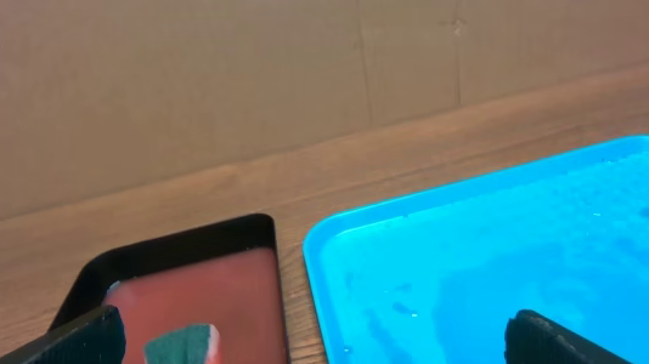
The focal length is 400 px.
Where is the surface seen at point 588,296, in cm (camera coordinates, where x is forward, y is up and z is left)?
(28.4, -8.3, -19.0)

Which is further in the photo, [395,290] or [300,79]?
[300,79]

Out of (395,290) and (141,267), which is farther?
(141,267)

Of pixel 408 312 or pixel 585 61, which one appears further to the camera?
pixel 585 61

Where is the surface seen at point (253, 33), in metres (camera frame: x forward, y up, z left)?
(0.551, 0.207, 0.099)

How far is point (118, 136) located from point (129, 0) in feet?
0.626

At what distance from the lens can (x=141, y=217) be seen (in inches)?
20.39

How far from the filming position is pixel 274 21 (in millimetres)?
549

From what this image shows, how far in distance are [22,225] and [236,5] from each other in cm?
44.7

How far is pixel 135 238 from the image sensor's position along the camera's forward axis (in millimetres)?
476

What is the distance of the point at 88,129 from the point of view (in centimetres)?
56.9

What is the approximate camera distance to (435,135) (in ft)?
1.864

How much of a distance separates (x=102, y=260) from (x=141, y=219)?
0.150m

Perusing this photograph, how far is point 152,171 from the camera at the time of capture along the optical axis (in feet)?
2.006

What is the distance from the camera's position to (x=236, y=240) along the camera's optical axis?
394 millimetres

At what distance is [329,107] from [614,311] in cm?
44.2

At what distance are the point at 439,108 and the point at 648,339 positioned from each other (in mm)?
451

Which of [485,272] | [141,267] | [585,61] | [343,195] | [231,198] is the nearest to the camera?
[485,272]

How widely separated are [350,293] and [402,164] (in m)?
0.230

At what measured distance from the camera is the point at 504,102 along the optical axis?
2.056ft

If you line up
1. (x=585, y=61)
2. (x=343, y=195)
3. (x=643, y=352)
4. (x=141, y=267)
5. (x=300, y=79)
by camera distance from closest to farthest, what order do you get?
1. (x=643, y=352)
2. (x=141, y=267)
3. (x=343, y=195)
4. (x=300, y=79)
5. (x=585, y=61)

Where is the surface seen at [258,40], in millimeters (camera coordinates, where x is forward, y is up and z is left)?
(556, 199, 93)

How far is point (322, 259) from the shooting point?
1.221 ft
